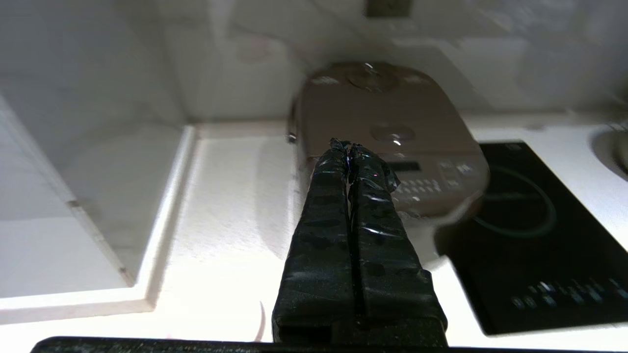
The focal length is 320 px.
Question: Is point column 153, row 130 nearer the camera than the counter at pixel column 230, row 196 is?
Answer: Yes.

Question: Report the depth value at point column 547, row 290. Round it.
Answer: 47 cm.

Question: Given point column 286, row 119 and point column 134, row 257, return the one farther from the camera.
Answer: Point column 286, row 119.

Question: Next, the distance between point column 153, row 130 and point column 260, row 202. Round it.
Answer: 22 cm.

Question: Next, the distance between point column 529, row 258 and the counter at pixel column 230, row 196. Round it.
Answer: 52 cm.

